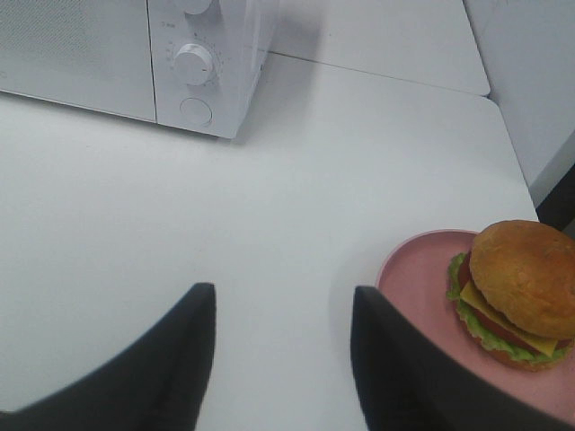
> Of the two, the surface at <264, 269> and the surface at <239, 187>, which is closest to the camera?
the surface at <264, 269>
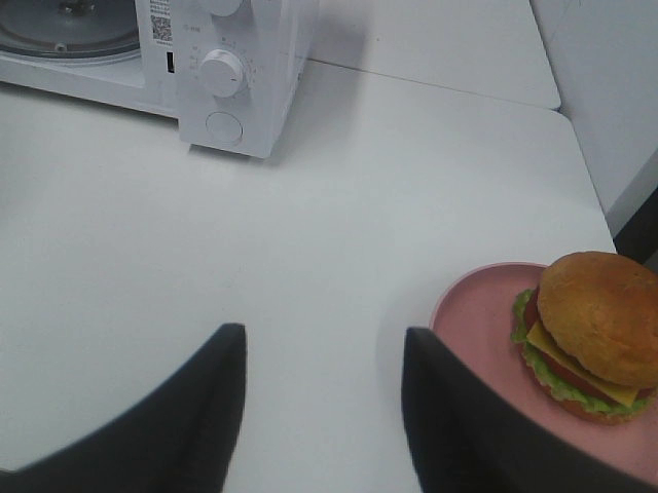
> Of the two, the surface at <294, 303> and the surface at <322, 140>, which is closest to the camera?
the surface at <294, 303>
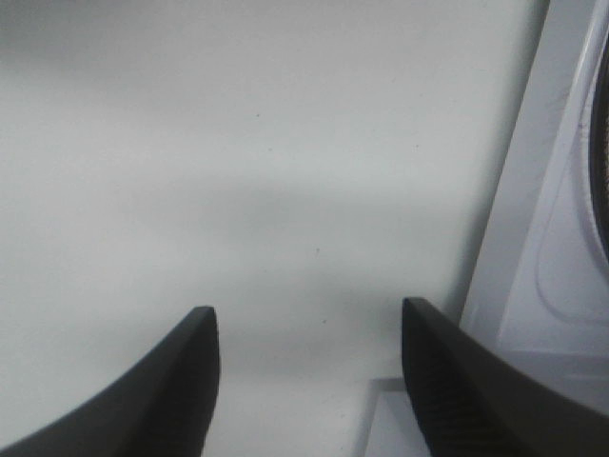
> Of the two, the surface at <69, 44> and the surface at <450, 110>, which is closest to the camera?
the surface at <69, 44>
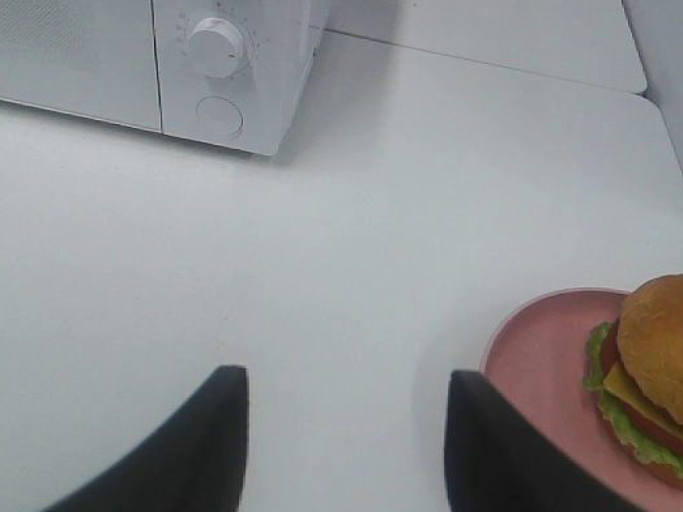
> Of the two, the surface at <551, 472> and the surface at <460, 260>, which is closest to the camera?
the surface at <551, 472>
